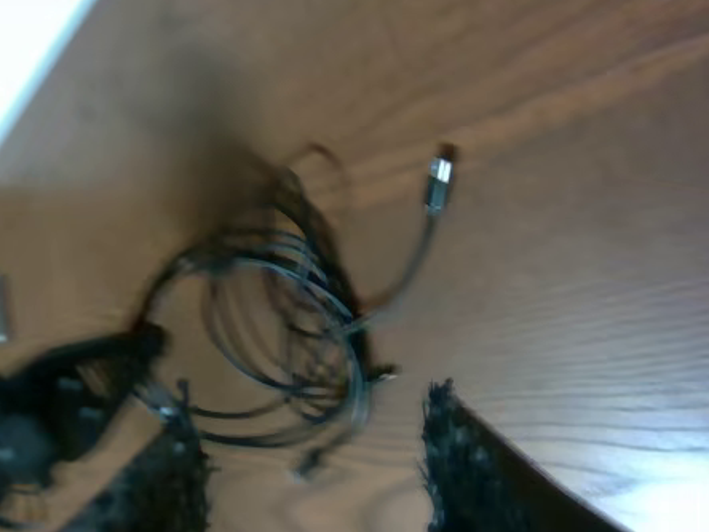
(1) camera to point (173, 19) distance pls
Answer in inches.
Solution: Approx. 18.3 in
(2) Work out how far point (173, 19) is from point (487, 289). Answer in inches.
Solution: Approx. 14.9 in
(3) How distant is point (13, 139) from point (214, 366), in inches?
Solution: Approx. 22.2 in
(4) Give me the direct distance from point (269, 7) to point (569, 329). Answer in inches.
Solution: Approx. 12.2 in
